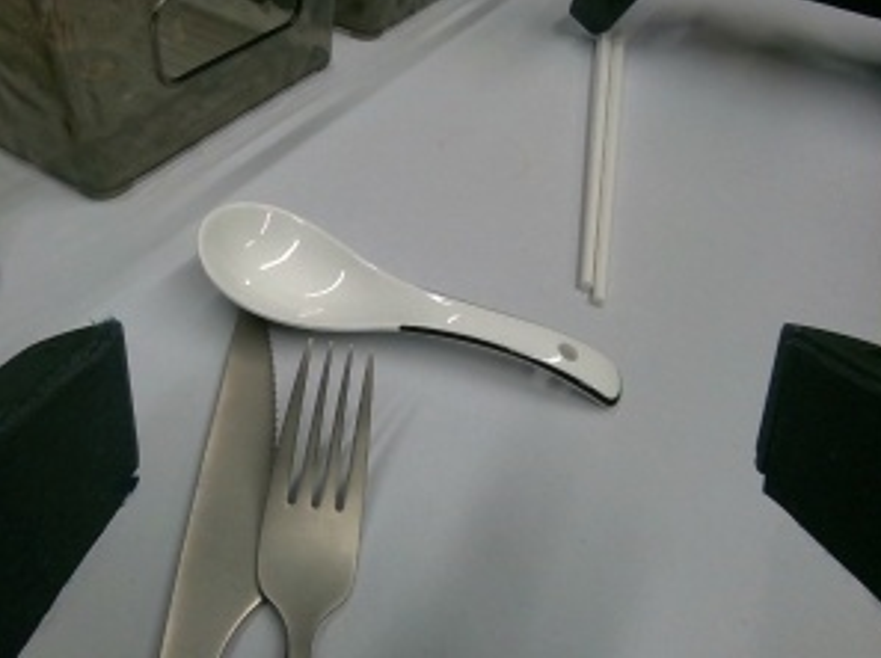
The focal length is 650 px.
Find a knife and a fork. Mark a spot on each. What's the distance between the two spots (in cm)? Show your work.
Knife: pixel (215, 597), depth ≈ 14.2 cm
Fork: pixel (312, 517), depth ≈ 15.9 cm
Offset in the image plane ≈ 2.3 cm
Depth offset = 15.9 - 14.2 = 1.7 cm
Distance = √(offset in the image plane² + depth offset²) = √(2.3² + 1.7²) = 2.9 cm
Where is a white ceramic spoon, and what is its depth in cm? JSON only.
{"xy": [289, 274], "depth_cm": 20.5}
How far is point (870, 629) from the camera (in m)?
0.156
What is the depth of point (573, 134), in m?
0.304
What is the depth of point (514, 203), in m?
0.261
